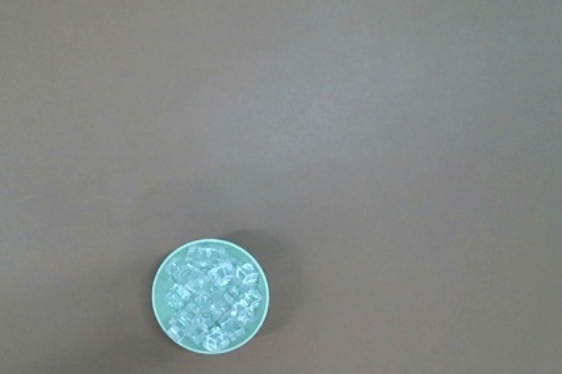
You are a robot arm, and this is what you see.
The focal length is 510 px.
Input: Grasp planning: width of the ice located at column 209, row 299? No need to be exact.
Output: 4 in
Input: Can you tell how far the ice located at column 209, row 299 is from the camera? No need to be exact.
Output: 24 in
